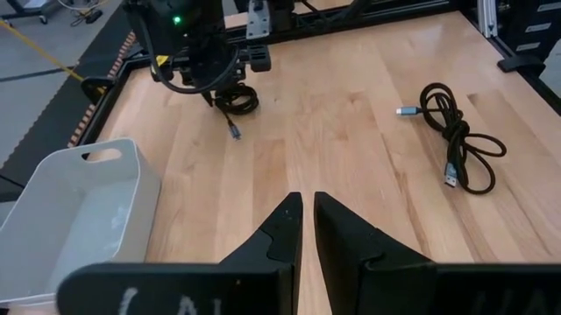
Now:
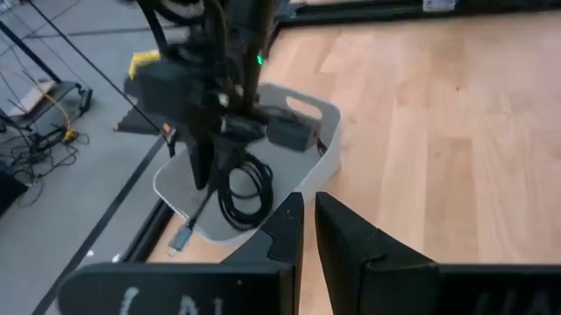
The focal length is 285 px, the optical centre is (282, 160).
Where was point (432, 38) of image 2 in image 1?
hidden
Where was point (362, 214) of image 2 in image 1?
[205, 220]
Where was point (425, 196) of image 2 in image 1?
[252, 191]
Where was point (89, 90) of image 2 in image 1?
out of view
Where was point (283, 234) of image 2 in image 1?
on the gripper
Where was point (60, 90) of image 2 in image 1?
out of view
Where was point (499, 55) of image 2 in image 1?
[303, 69]
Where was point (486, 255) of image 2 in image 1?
hidden
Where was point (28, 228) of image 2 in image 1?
out of view
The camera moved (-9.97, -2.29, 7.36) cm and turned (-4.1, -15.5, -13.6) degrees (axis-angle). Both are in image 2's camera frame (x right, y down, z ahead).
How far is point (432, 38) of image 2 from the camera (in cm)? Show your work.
In image 1: hidden, so can't triangulate
Estimated depth ≈ 47.7 cm
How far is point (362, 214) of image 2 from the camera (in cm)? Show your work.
In image 1: (205, 220)
Lens distortion: small
Corrected for the turn = (205, 220) rotated by (4.1, 15.5, 13.6) degrees = (275, 187)
Parallax in x = 275 - 362 = -87 px
Pixels from centre = 275 - 282 = -7 px
Depth = (focal length · move right - pixels from centre · move ahead) / parallax = (285 · (-9.97) - (-7) · 7.36) / (-87) = (-2841.45 - (-51.52)) / (-87) = -2789.93 / (-87) = 32.1 cm
